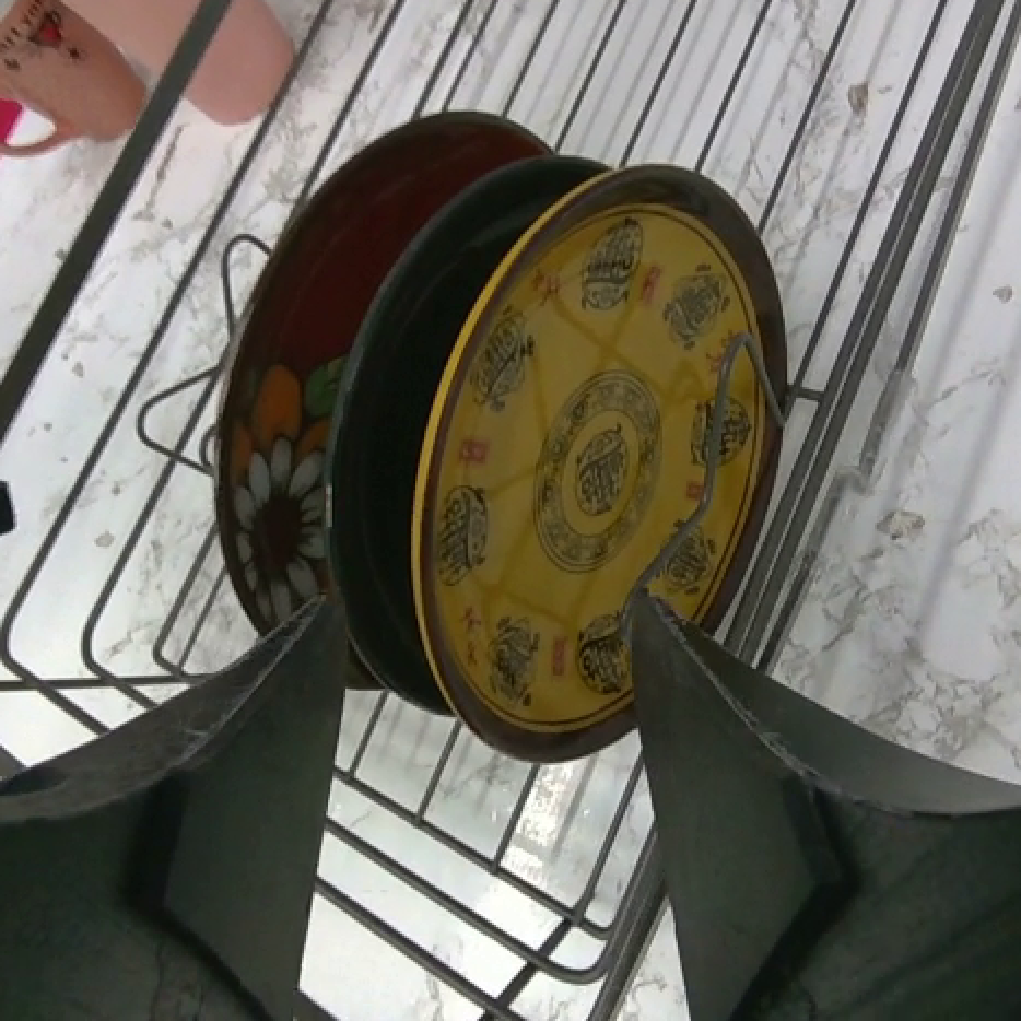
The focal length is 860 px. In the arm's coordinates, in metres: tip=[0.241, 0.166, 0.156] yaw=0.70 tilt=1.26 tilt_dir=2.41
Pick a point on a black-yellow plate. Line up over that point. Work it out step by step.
Black-yellow plate: pixel (562, 462)
Going straight down, the gripper lands at: (676, 708)
Gap right in the picture ≈ -0.004 m
Gap up in the picture ≈ 0.051 m
Picture right, in the arm's axes = (cos(yaw), sin(yaw)) = (cos(0.70), sin(0.70)) = (0.765, 0.644)
Picture up, in the arm's axes = (-sin(yaw), cos(yaw)) = (-0.644, 0.765)
Move = gap right × picture right + gap up × picture up = -0.004 × (0.765, 0.644) + 0.051 × (-0.644, 0.765) = (-0.036, 0.036) m
New position = tip + move = (0.241, 0.166) + (-0.036, 0.036) = (0.205, 0.202) m
Distance to move = √((-0.036)² + 0.036²) = 0.051 m
Lined up before moving (within 0.02 m)? 0.051 ≥ 0.02, so no
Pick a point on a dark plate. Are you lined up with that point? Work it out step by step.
Dark plate: pixel (335, 254)
Going straight down, the gripper lands at: (676, 708)
Gap right in the picture ≈ -0.037 m
Gap up in the picture ≈ 0.086 m
Picture right, in the arm's axes = (cos(yaw), sin(yaw)) = (cos(0.70), sin(0.70)) = (0.765, 0.644)
Picture up, in the arm's axes = (-sin(yaw), cos(yaw)) = (-0.644, 0.765)
Move = gap right × picture right + gap up × picture up = -0.037 × (0.765, 0.644) + 0.086 × (-0.644, 0.765) = (-0.084, 0.042) m
New position = tip + move = (0.241, 0.166) + (-0.084, 0.042) = (0.157, 0.208) m
Distance to move = √((-0.084)² + 0.042²) = 0.094 m
Lined up (within 0.02 m)? 0.094 ≥ 0.02, so no
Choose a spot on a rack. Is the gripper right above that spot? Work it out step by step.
Rack: pixel (836, 97)
Going straight down, the gripper lands at: (676, 708)
Gap right in the picture ≈ 0.079 m
Gap up in the picture ≈ 0.217 m
Picture right, in the arm's axes = (cos(yaw), sin(yaw)) = (cos(0.70), sin(0.70)) = (0.765, 0.644)
Picture up, in the arm's axes = (-sin(yaw), cos(yaw)) = (-0.644, 0.765)
Move = gap right × picture right + gap up × picture up = 0.079 × (0.765, 0.644) + 0.217 × (-0.644, 0.765) = (-0.079, 0.217) m
New position = tip + move = (0.241, 0.166) + (-0.079, 0.217) = (0.162, 0.383) m
Distance to move = √((-0.079)² + 0.217²) = 0.231 m
Lined up (within 0.02 m)? 0.231 ≥ 0.02, so no
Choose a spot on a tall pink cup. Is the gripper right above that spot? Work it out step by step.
Tall pink cup: pixel (141, 9)
Going straight down, the gripper lands at: (676, 708)
Gap right in the picture ≈ -0.195 m
Gap up in the picture ≈ 0.307 m
Picture right, in the arm's axes = (cos(yaw), sin(yaw)) = (cos(0.70), sin(0.70)) = (0.765, 0.644)
Picture up, in the arm's axes = (-sin(yaw), cos(yaw)) = (-0.644, 0.765)
Move = gap right × picture right + gap up × picture up = -0.195 × (0.765, 0.644) + 0.307 × (-0.644, 0.765) = (-0.347, 0.109) m
New position = tip + move = (0.241, 0.166) + (-0.347, 0.109) = (-0.106, 0.275) m
Distance to move = √((-0.347)² + 0.109²) = 0.364 m
Lined up (within 0.02 m)? 0.364 ≥ 0.02, so no
